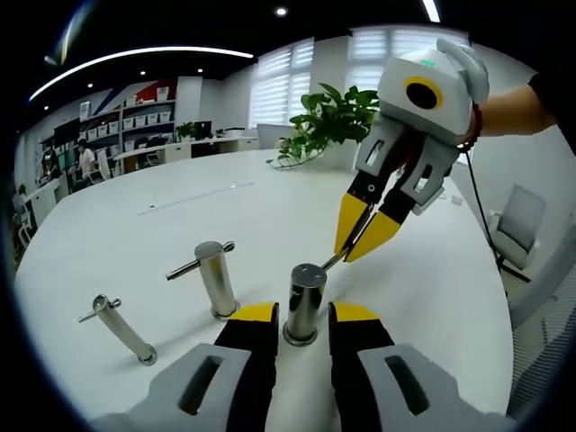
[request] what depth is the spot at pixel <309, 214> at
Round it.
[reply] The spot at pixel <309, 214> is at a depth of 13 in.
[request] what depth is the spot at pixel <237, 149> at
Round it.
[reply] The spot at pixel <237, 149> is at a depth of 117 in.
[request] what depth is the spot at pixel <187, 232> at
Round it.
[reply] The spot at pixel <187, 232> is at a depth of 9 in.
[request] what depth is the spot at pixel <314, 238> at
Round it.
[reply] The spot at pixel <314, 238> is at a depth of 10 in.
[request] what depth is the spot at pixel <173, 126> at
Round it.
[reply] The spot at pixel <173, 126> is at a depth of 147 in.
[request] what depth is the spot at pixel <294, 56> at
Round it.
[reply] The spot at pixel <294, 56> is at a depth of 106 in.
